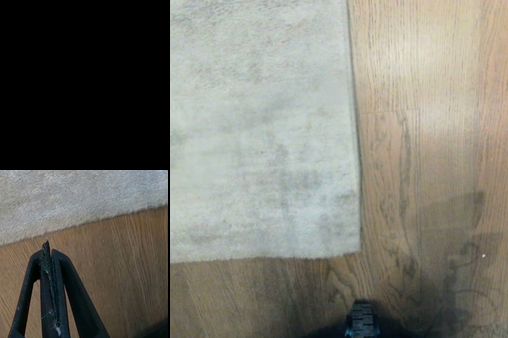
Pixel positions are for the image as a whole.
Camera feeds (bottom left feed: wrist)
(1) Q: distance between the spot at (138, 232) and the spot at (72, 202)? (in millimeters) Leave out the unit.
Solution: 134
(2) How much distance separates the camera from the spot at (93, 211)? (in millimeters) Leave out the unit.
Solution: 460
(3) From where this photo was taken, how far away is the spot at (134, 319)? (in millimeters) Leave out the unit.
Solution: 590
(4) how far away is the spot at (161, 263) from the camera in this shot
(in millimeters) Leave out the unit.
Solution: 537
(5) Order the spot at (72, 202) and the spot at (150, 291) by distance to the camera: which is closest?
Solution: spot at (72, 202)
(6) Tell me the distance from the viewpoint to the spot at (138, 232). (in millimeters) Leave out the unit.
Solution: 502
